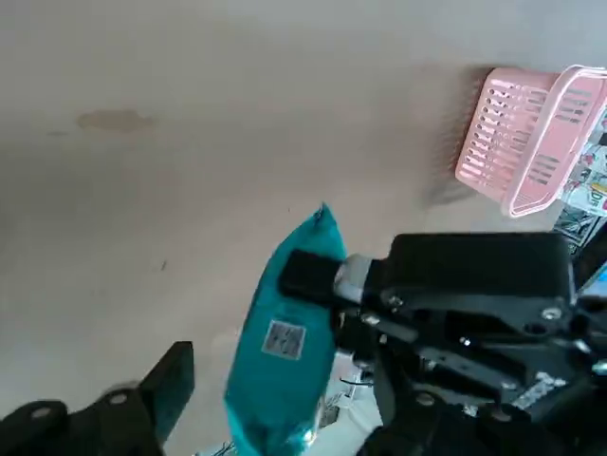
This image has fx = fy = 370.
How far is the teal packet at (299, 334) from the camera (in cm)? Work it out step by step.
Real size ≈ 4.2 cm
Opposite edges: (245, 321), (333, 342)
Size in the image = √((333 − 245)² + (342 − 321)²) = 90 px
Distance = focal length × real size ÷ size in the image = 370 × 4.2 ÷ 90 = 17.3 cm
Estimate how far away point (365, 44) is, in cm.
51.5
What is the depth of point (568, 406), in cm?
15.1
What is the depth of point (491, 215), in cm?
99.3
